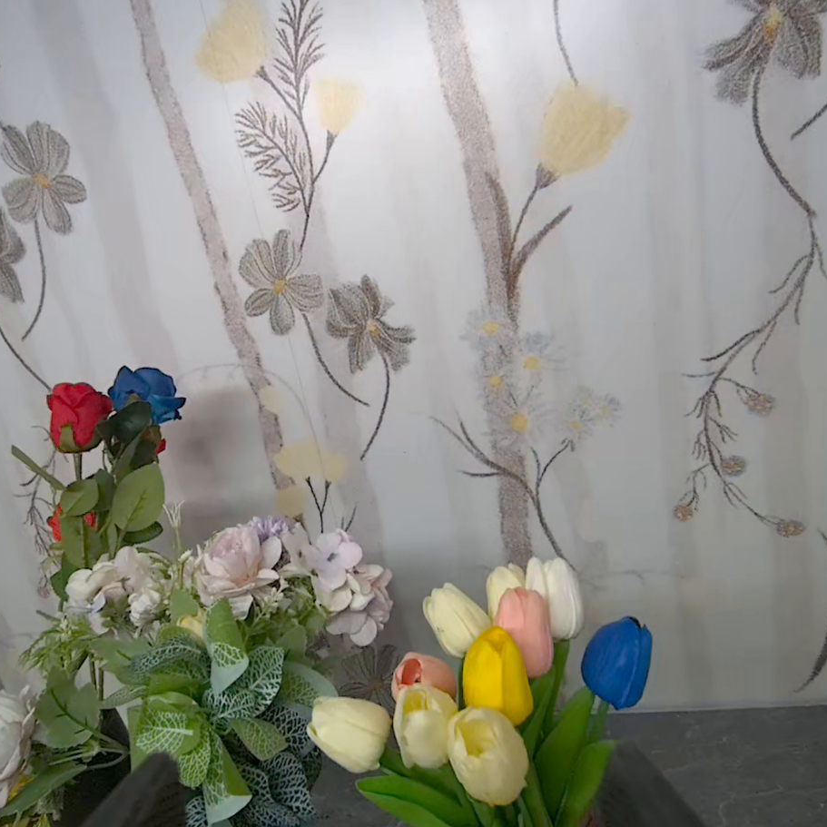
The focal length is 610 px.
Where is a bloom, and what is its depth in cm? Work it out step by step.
Location: (485, 745)
Edges: (455, 773), (520, 738)
Apparent size = sqrt((520 - 455)^2 + (773 - 738)^2) = 74 px
Physical size ≈ 3.1 cm
Distance = focal length * physical size / apparent size = 610 * 3.1 / 74 = 25.6 cm
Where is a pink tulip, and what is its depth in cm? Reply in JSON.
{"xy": [521, 617], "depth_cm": 33.7}
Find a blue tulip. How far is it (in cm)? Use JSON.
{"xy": [617, 654], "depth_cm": 32.2}
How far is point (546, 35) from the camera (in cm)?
54.7
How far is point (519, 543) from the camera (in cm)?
69.5
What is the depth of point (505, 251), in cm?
60.9
